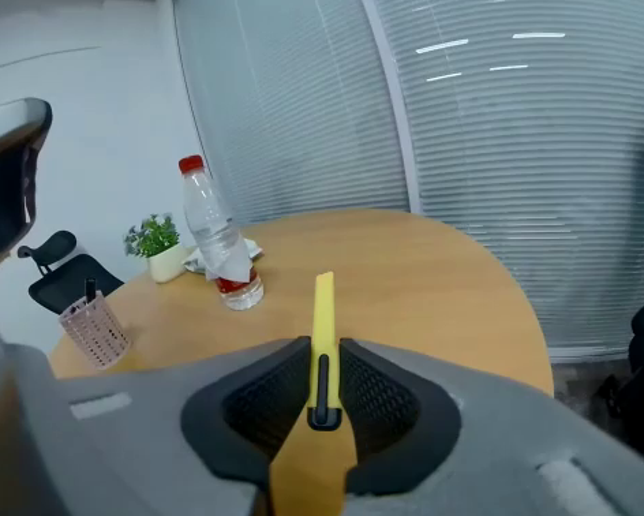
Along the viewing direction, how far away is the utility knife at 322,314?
12.3 cm
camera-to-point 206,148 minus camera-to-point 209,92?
19.8 cm
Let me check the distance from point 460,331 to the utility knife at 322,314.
13.9 cm
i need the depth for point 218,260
25.4 cm
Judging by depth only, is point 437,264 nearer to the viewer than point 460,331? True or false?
false
